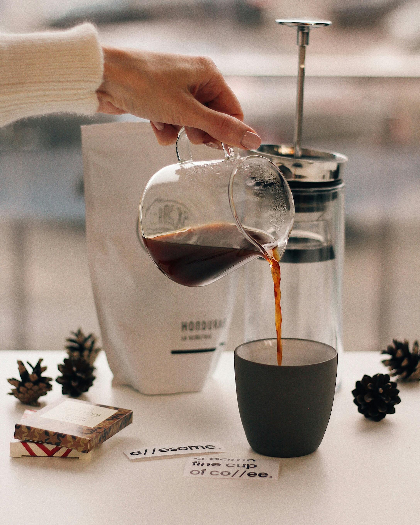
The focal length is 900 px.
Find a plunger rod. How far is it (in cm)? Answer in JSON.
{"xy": [302, 44], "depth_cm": 86.3}
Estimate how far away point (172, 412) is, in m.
0.82
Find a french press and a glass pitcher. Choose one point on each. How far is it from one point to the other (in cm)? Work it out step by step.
French press: at (305, 234), depth ~ 84.1 cm
Glass pitcher: at (214, 214), depth ~ 68.7 cm
Gap in the image plane ~ 8.7 cm
Depth gap = 84.1 - 68.7 = 15.4 cm
Total distance = sqrt(gap in the image plane**2 + depth gap**2) = sqrt(8.7**2 + 15.4**2) = 17.7 cm
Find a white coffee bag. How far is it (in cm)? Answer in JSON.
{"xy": [132, 282], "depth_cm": 85.5}
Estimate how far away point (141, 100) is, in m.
0.74
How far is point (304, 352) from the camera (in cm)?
76.4
